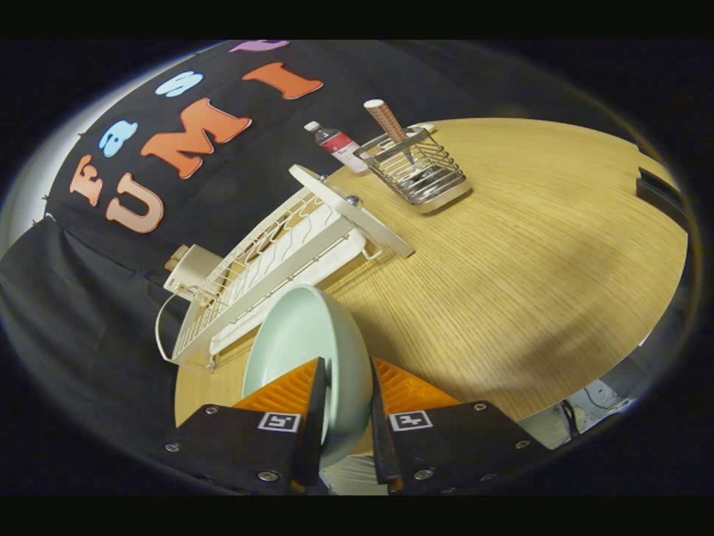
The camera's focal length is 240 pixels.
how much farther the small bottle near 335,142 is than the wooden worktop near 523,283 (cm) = 29
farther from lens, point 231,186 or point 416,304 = point 231,186
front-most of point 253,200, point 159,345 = point 159,345
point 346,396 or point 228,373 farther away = point 228,373
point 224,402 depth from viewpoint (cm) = 29
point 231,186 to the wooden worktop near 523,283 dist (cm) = 82
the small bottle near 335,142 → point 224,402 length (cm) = 57
